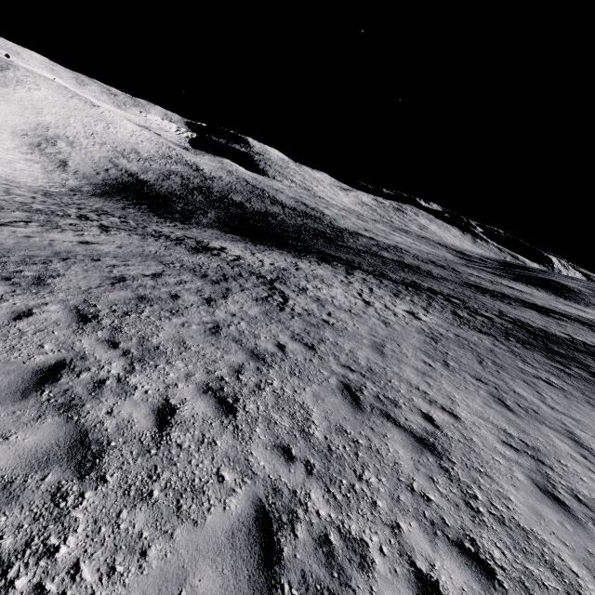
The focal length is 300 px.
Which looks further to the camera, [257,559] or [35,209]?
[35,209]

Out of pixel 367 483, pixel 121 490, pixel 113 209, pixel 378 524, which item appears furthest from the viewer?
pixel 113 209

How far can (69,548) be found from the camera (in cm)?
274

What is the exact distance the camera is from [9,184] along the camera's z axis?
3741cm

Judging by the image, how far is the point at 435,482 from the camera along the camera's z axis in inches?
199

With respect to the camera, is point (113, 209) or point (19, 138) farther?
point (19, 138)

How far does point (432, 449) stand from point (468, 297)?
2990cm

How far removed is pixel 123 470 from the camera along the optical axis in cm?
360

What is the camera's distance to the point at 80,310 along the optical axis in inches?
280

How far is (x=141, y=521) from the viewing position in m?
3.14

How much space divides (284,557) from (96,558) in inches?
71.5

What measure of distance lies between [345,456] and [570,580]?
3.27m

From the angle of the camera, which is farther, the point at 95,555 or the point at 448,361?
the point at 448,361

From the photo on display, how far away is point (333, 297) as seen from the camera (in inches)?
672

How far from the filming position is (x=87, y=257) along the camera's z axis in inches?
448

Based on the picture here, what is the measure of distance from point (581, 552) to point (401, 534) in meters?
3.17

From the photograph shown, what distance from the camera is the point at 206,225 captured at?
168ft

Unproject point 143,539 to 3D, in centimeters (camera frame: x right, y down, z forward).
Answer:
(-154, 243, 298)

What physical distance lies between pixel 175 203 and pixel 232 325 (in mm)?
62256

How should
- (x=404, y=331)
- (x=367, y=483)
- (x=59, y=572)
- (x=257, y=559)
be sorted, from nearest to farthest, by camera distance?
(x=59, y=572) < (x=257, y=559) < (x=367, y=483) < (x=404, y=331)

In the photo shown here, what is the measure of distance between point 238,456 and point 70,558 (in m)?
2.03

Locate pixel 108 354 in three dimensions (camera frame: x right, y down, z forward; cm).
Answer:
(-365, 110, 573)

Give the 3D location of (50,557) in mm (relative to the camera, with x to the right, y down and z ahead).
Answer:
(-2191, 2306, 2641)
